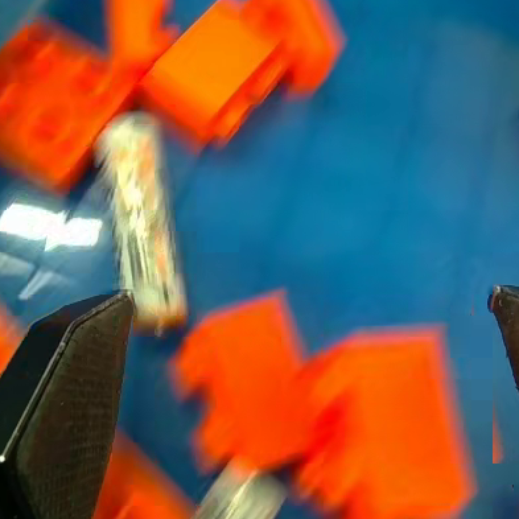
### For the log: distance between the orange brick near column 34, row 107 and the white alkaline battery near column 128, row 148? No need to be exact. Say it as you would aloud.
twenty-four millimetres

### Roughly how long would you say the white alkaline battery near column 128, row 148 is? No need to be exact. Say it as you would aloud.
fifty-six millimetres

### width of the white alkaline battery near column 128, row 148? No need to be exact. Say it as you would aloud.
fourteen millimetres

